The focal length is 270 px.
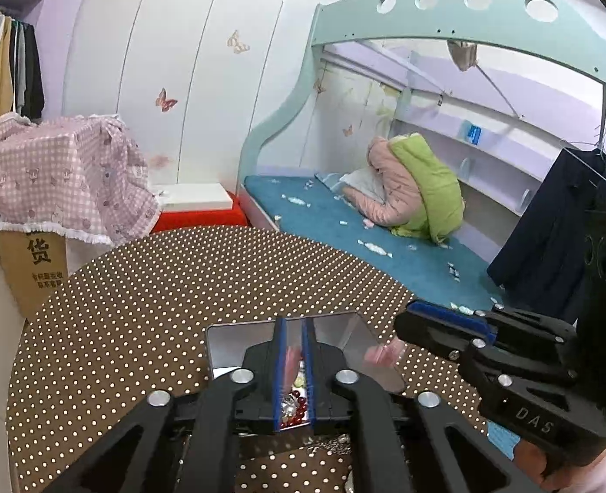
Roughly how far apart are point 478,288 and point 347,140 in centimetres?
131.1

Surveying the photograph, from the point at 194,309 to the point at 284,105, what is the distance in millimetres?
1495

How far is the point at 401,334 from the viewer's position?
13.5 cm

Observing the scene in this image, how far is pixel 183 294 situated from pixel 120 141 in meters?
0.997

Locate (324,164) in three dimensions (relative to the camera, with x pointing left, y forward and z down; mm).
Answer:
(-157, 1841, -580)

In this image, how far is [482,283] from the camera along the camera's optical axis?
1.140 m

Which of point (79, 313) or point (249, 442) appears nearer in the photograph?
point (249, 442)

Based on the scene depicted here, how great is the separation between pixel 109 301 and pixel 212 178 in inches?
55.04

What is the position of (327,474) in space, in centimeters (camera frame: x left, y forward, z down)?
(-2.2, 15.7, 18.5)

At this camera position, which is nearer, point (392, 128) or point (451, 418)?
point (451, 418)

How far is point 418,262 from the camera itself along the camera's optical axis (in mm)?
1159

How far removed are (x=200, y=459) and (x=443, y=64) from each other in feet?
7.370

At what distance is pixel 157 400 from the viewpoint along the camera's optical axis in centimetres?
5.9

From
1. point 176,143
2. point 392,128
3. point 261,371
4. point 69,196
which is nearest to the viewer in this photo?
point 261,371

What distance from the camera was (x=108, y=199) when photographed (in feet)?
3.061

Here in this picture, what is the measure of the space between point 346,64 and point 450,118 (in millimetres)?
788

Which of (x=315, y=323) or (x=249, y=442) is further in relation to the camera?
(x=315, y=323)

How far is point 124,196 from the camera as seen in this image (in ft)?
3.311

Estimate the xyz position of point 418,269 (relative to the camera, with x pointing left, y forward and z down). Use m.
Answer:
(-0.518, 1.110, 0.097)

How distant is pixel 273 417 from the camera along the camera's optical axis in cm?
6.3

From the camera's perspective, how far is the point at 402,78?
5.420ft

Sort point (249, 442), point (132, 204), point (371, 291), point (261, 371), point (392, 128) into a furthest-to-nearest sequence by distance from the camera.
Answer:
point (392, 128)
point (132, 204)
point (371, 291)
point (249, 442)
point (261, 371)

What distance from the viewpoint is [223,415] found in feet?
0.190
